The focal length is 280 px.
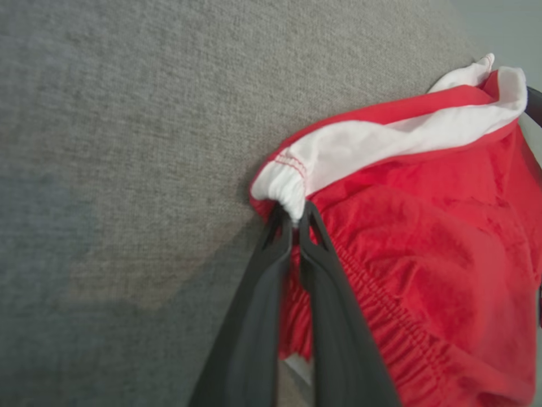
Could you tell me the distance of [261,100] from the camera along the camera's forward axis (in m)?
0.098

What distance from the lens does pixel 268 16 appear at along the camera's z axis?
0.102 meters

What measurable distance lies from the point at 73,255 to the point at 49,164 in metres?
0.022

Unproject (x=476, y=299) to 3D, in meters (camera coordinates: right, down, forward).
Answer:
(0.105, 0.049, 0.135)

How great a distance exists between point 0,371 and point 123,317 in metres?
0.025

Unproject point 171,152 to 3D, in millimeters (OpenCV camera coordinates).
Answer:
(-28, -15, 81)

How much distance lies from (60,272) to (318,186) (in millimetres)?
84

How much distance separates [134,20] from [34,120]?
3.8cm

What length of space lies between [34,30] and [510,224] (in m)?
0.279

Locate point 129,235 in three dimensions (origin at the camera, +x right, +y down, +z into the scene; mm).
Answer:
(-37, 8, 74)

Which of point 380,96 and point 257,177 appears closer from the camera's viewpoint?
point 257,177

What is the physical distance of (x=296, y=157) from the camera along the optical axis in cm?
9.9

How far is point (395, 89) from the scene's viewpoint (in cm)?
14.7

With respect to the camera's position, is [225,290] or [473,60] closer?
[225,290]

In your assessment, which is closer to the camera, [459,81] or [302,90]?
[302,90]

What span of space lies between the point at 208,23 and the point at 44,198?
0.070 m

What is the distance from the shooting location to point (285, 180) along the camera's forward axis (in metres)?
0.094

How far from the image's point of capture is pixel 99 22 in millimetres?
72

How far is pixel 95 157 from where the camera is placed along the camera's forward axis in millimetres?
71

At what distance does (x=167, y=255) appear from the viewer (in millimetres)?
79

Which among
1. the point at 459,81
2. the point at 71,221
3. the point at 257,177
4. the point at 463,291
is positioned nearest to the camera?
the point at 71,221

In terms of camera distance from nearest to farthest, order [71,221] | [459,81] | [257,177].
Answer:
[71,221] < [257,177] < [459,81]

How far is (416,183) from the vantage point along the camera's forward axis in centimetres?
14.7
